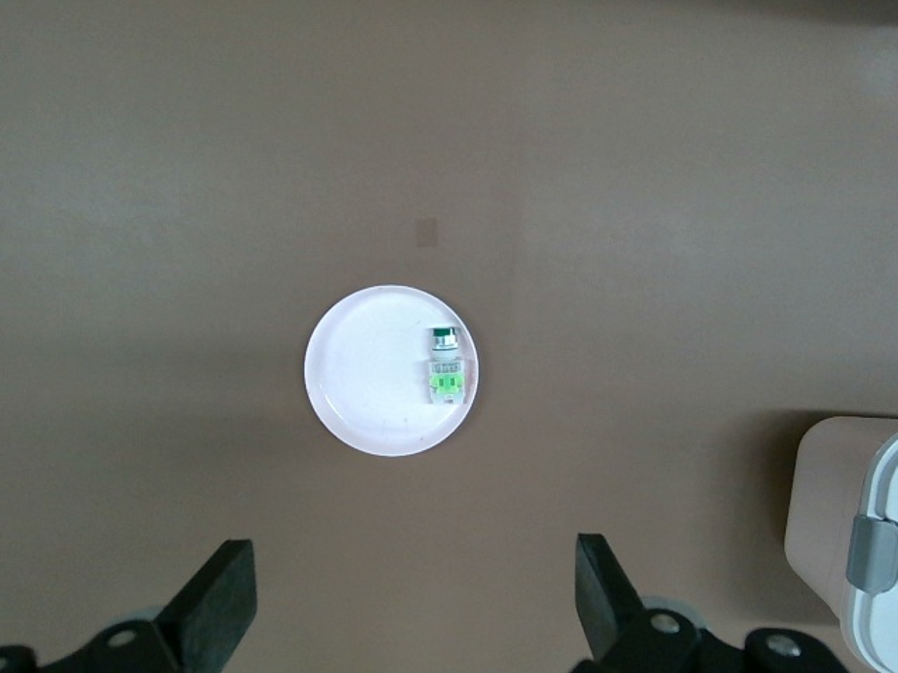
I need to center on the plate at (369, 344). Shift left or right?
left

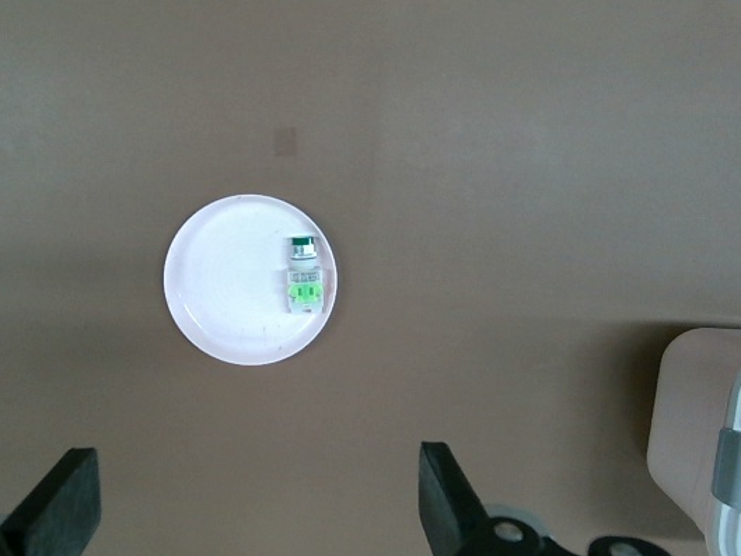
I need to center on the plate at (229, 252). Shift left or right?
left

